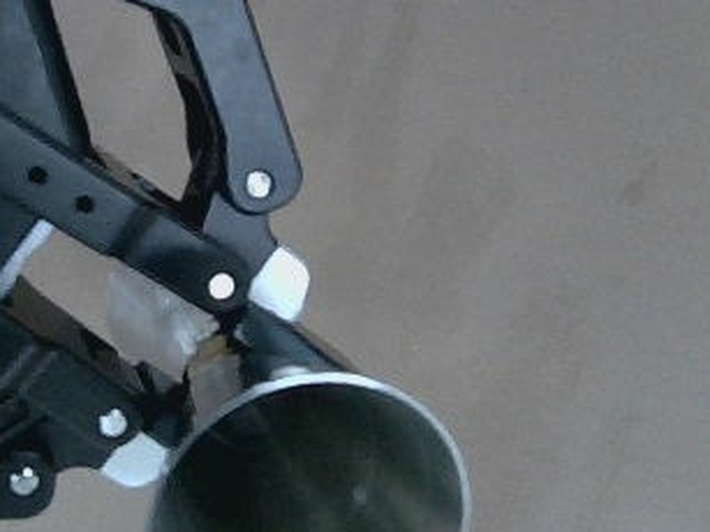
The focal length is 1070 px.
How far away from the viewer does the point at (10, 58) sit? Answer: 15.3cm
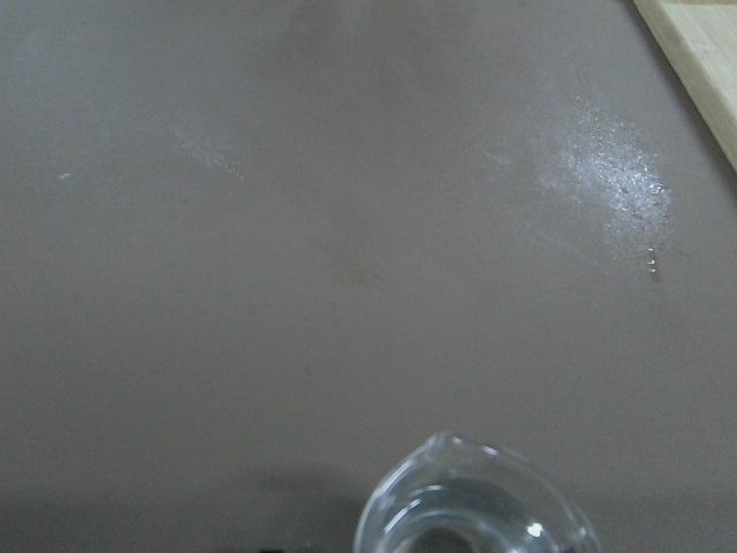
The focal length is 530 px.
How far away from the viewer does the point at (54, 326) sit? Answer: 20.9cm
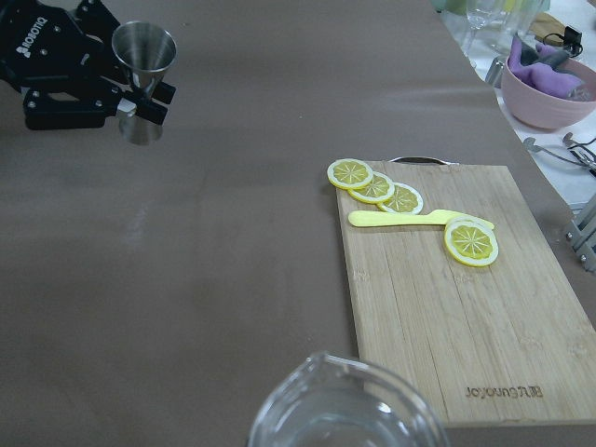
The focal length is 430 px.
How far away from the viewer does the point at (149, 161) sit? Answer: 55.7cm
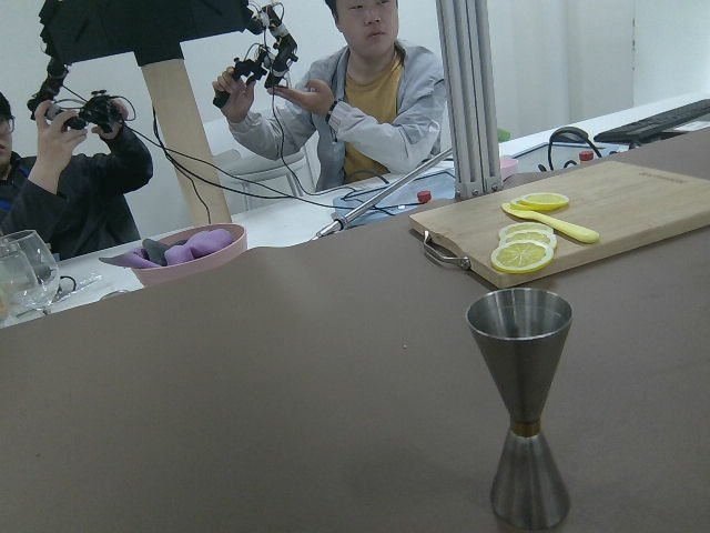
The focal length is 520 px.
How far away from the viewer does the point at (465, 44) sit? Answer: 68.4cm
